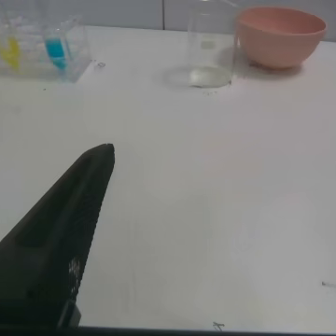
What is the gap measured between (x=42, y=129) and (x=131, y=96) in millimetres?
127

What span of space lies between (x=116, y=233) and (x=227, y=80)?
0.309 m

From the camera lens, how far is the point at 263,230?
0.266 m

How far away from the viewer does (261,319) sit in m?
0.211

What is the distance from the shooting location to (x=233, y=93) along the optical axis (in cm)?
44.5

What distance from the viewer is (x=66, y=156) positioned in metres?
0.347

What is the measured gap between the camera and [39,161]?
343 millimetres

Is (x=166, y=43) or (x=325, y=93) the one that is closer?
(x=325, y=93)

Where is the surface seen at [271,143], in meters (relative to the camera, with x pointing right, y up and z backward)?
(0.126, 0.030, -0.358)

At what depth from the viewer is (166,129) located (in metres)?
0.380

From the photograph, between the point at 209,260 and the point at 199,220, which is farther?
the point at 199,220

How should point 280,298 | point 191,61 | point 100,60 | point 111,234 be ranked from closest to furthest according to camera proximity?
point 280,298, point 111,234, point 191,61, point 100,60

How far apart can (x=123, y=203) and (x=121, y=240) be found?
42mm

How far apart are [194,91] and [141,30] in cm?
26.2

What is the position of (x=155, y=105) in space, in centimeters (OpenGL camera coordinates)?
(-1.6, 8.5, -42.2)

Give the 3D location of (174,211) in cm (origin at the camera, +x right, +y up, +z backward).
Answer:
(0.7, -4.1, -28.7)

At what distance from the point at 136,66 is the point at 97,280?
1.213 feet

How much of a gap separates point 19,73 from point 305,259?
47.7 centimetres

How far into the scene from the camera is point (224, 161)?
0.337 meters

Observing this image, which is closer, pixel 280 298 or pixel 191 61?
pixel 280 298

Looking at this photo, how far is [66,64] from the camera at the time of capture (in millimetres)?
474

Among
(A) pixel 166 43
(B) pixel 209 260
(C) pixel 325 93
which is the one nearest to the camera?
(B) pixel 209 260

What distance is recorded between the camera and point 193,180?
1.034ft
